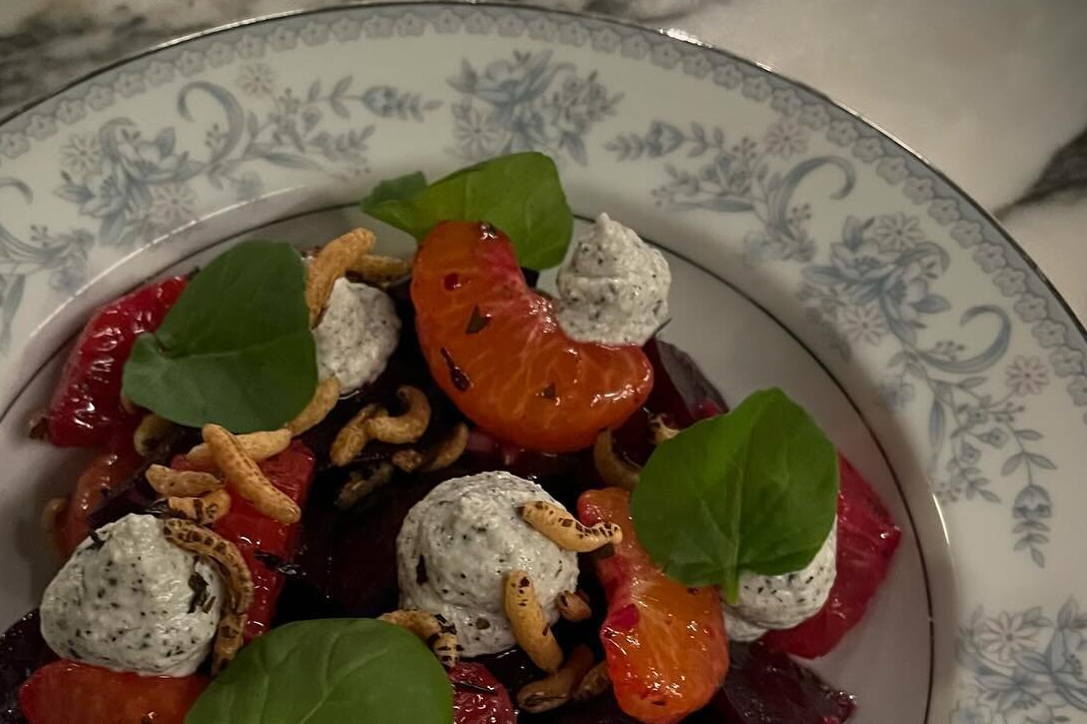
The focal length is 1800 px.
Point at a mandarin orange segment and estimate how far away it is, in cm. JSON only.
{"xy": [653, 625], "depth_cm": 31.5}
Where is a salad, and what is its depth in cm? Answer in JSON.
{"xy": [420, 599], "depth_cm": 32.2}
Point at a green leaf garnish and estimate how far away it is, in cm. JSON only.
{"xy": [321, 716], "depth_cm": 28.6}
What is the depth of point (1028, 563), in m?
0.334
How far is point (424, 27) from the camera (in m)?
0.380
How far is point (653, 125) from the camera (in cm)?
37.4
